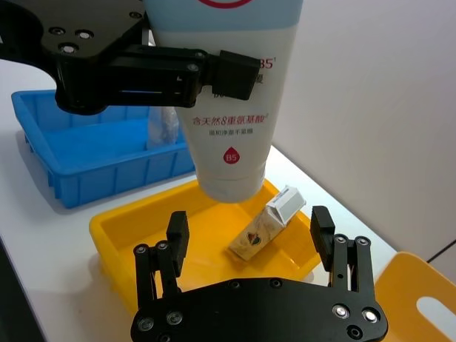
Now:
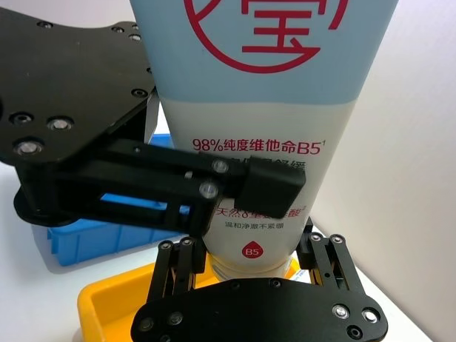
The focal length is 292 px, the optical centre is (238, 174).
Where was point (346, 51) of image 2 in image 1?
out of view
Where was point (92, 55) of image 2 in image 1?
out of view
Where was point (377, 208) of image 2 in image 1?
[350, 142]
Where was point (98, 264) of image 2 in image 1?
[100, 205]
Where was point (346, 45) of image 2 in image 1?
out of view
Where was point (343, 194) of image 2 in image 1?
[319, 132]
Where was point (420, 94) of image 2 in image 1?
[387, 29]
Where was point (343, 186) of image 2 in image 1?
[320, 125]
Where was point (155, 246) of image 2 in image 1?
[150, 187]
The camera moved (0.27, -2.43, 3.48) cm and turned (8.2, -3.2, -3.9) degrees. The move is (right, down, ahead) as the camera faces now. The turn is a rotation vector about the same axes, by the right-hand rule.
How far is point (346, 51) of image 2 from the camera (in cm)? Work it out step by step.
Same point in image 1: out of view, so can't triangulate
Depth by eye ≈ 8.0 cm
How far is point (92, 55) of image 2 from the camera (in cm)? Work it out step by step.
Same point in image 1: out of view, so can't triangulate
Depth by eye ≈ 9.3 cm
